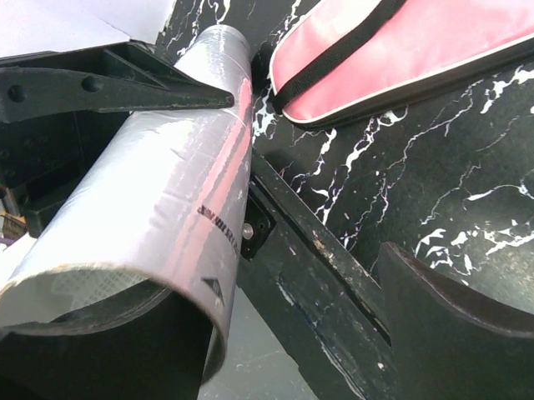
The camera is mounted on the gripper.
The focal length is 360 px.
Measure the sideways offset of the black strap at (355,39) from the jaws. Right 46 mm
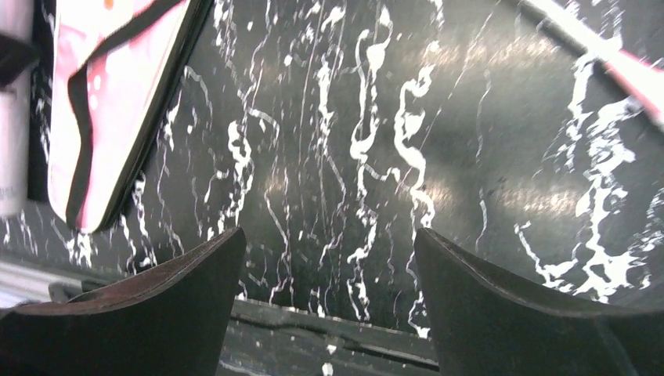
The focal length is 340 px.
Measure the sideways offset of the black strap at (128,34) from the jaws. Left 207 mm
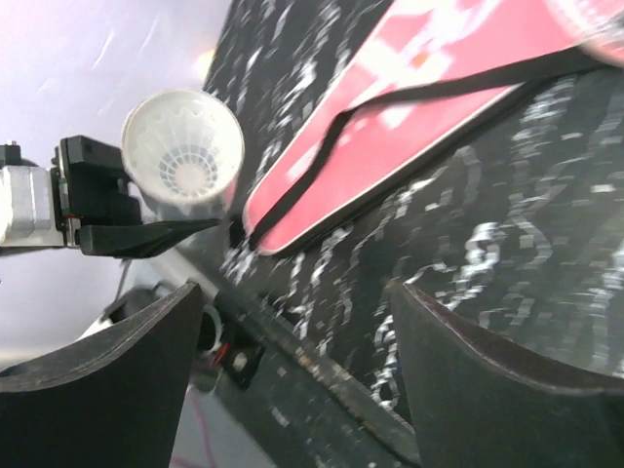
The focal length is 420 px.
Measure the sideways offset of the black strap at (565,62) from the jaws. Right 210 mm
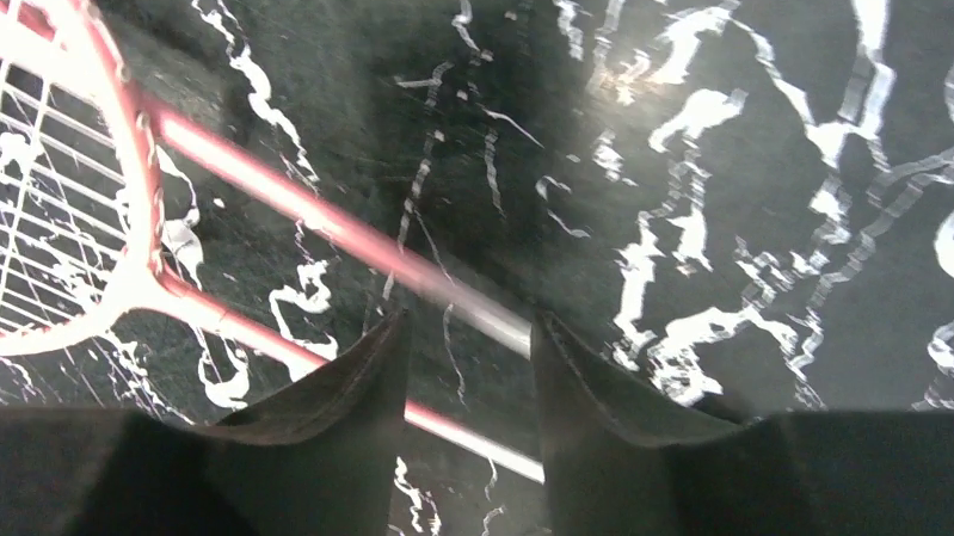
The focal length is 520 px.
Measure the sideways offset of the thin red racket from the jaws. Left 125 mm
